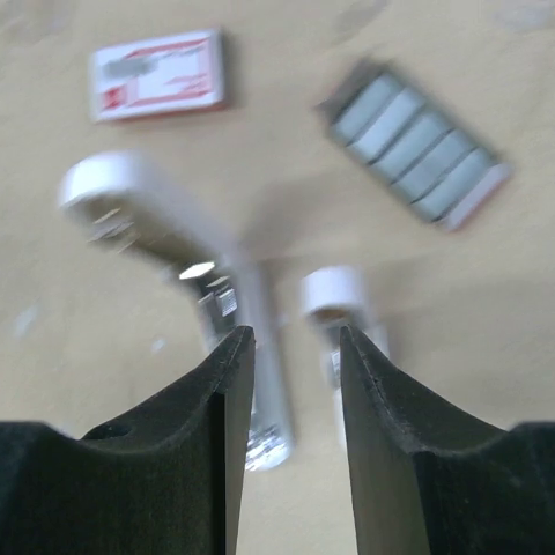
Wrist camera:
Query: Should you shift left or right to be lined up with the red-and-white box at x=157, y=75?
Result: To bring the tool in line with the red-and-white box at x=157, y=75, nudge it left.
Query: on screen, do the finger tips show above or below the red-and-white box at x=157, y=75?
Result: The finger tips appear below the red-and-white box at x=157, y=75 in the photo.
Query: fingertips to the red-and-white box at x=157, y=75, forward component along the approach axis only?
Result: Along where the gripper points, the separation between its tips and the red-and-white box at x=157, y=75 is 15.6 cm.
